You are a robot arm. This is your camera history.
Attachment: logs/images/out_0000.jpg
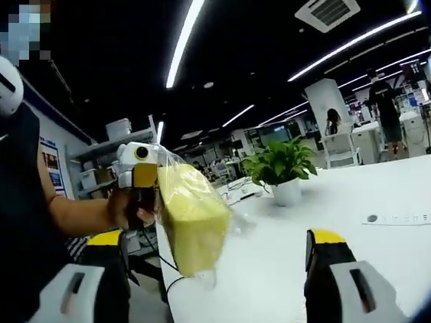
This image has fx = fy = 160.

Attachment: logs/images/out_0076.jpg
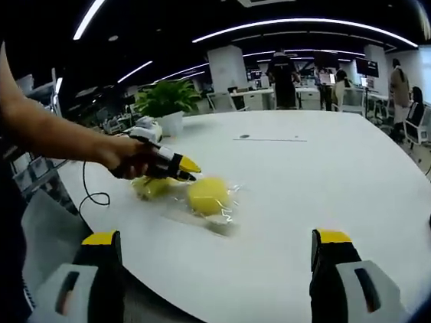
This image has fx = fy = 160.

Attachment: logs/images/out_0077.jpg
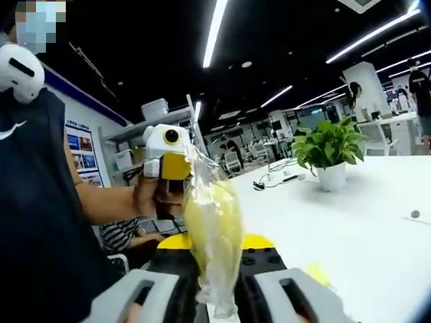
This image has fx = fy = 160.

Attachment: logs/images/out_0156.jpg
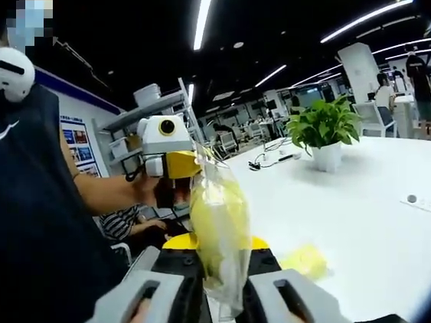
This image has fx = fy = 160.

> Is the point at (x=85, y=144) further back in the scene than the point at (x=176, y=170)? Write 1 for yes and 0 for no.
1
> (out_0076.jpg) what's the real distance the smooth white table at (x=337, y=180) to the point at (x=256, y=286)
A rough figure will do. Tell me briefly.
Best guess: 0.29 metres.
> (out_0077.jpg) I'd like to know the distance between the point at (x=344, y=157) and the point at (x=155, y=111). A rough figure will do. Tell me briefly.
Approximately 2.37 metres.
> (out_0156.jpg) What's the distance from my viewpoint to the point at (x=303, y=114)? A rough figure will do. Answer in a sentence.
I'd estimate 0.59 metres.
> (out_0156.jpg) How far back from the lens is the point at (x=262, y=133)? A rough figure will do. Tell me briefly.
Around 5.31 metres.
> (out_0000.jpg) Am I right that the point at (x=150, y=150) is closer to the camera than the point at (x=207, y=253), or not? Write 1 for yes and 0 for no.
0
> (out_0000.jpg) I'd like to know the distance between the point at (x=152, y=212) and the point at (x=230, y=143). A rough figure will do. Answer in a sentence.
It comes to 5.61 metres.
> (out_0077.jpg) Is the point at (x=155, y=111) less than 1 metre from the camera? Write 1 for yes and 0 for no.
0
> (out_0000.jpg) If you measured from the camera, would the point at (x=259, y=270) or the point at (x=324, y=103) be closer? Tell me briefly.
Going with the point at (x=259, y=270).
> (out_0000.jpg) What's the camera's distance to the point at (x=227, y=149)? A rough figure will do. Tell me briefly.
5.78 metres from the camera.
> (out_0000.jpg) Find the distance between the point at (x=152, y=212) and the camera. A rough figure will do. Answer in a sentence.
I'd say 0.22 metres.
